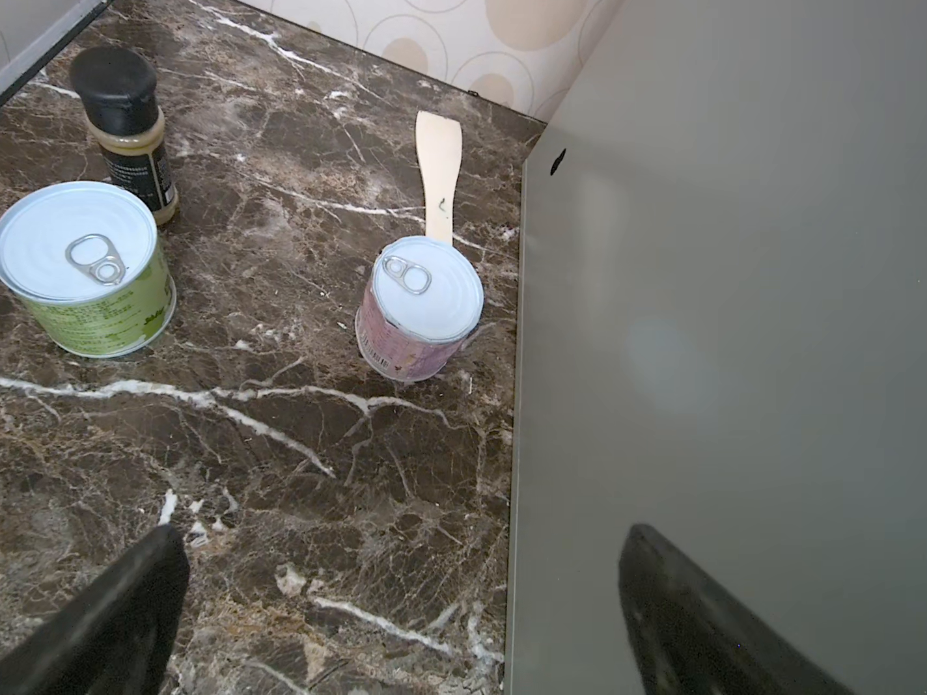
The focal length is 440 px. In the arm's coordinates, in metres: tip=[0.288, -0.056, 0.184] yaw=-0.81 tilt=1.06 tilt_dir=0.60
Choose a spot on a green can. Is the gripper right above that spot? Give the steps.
Green can: at (77, 259)
Where the gripper would land: (304, 590)
Gap right in the picture ≈ -0.138 m
Gap up in the picture ≈ 0.136 m
Picture right, in the arm's axes = (cos(yaw), sin(yaw)) = (cos(-0.81), sin(-0.81)) = (0.689, -0.724)
Picture up, in the arm's axes = (-sin(yaw), cos(yaw)) = (0.724, 0.689)
Move = gap right * picture right + gap up * picture up = -0.138 * (0.689, -0.724) + 0.136 * (0.724, 0.689) = (0.003, 0.194) m
Goal = tip + move = (0.288, -0.056) + (0.003, 0.194) = (0.291, 0.138) m
Distance to move = sqrt(0.003^2 + 0.194^2) = 0.194 m
Lined up (within 0.02 m)? 0.194 >= 0.02, so no
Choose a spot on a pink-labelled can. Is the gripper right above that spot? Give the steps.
Pink-labelled can: at (416, 316)
Where the gripper would land: (304, 590)
Gap right in the picture ≈ 0.047 m
Gap up in the picture ≈ 0.132 m
Picture right, in the arm's axes = (cos(yaw), sin(yaw)) = (cos(-0.81), sin(-0.81)) = (0.689, -0.724)
Picture up, in the arm's axes = (-sin(yaw), cos(yaw)) = (0.724, 0.689)
Move = gap right * picture right + gap up * picture up = 0.047 * (0.689, -0.724) + 0.132 * (0.724, 0.689) = (0.128, 0.057) m
Goal = tip + move = (0.288, -0.056) + (0.128, 0.057) = (0.416, 0.001) m
Distance to move = sqrt(0.128^2 + 0.057^2) = 0.140 m
Lined up (within 0.02 m)? 0.140 >= 0.02, so no
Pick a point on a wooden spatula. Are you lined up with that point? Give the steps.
Wooden spatula: at (437, 132)
Where the gripper would land: (304, 590)
Gap right in the picture ≈ 0.095 m
Gap up in the picture ≈ 0.375 m
Picture right, in the arm's axes = (cos(yaw), sin(yaw)) = (cos(-0.81), sin(-0.81)) = (0.689, -0.724)
Picture up, in the arm's axes = (-sin(yaw), cos(yaw)) = (0.724, 0.689)
Move = gap right * picture right + gap up * picture up = 0.095 * (0.689, -0.724) + 0.375 * (0.724, 0.689) = (0.337, 0.190) m
Goal = tip + move = (0.288, -0.056) + (0.337, 0.190) = (0.625, 0.134) m
Distance to move = sqrt(0.337^2 + 0.190^2) = 0.387 m
Lined up (within 0.02 m)? 0.387 >= 0.02, so no
